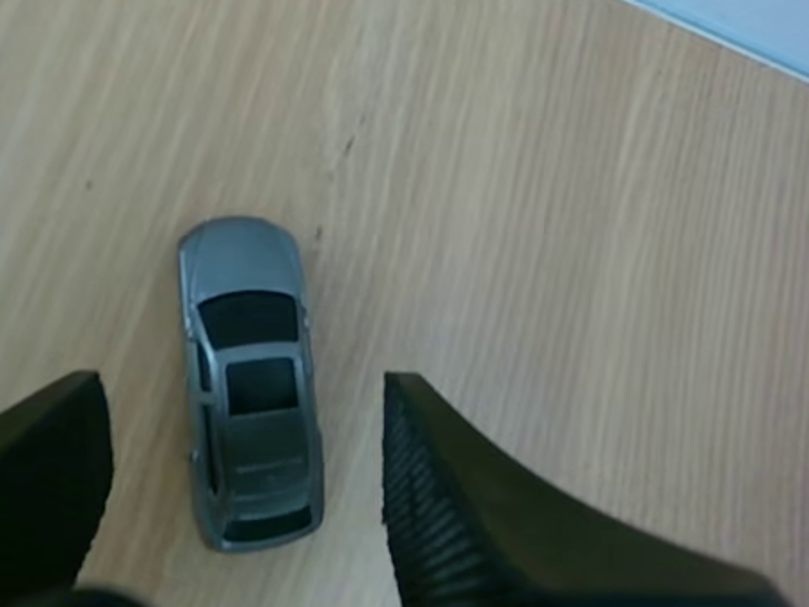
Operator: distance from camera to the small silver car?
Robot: ~132 mm
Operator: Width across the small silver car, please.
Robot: ~24 mm
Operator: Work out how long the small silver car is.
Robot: ~67 mm
